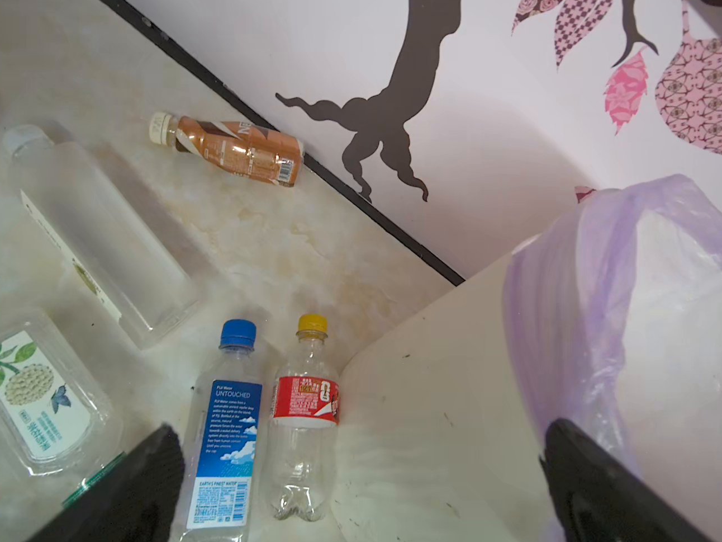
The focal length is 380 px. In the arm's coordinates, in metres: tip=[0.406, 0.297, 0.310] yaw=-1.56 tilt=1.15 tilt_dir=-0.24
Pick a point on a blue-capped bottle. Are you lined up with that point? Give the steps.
Blue-capped bottle: at (226, 427)
Spot straight below the gripper: (181, 490)
Error right in the picture ≈ 0.014 m
Error up in the picture ≈ 0.036 m
Picture right, in the arm's axes = (cos(yaw), sin(yaw)) = (cos(-1.56), sin(-1.56)) = (0.011, -1.000)
Picture up, in the arm's axes = (-sin(yaw), cos(yaw)) = (1.000, 0.011)
Move = error right · picture right + error up · picture up = 0.014 · (0.011, -1.000) + 0.036 · (1.000, 0.011) = (0.036, -0.014) m
Goal = tip + move = (0.406, 0.297) + (0.036, -0.014) = (0.442, 0.283) m
Length of the move = √(0.036² + (-0.014)²) = 0.039 m
Lined up (within 0.02 m)? 0.039 ≥ 0.02, so no
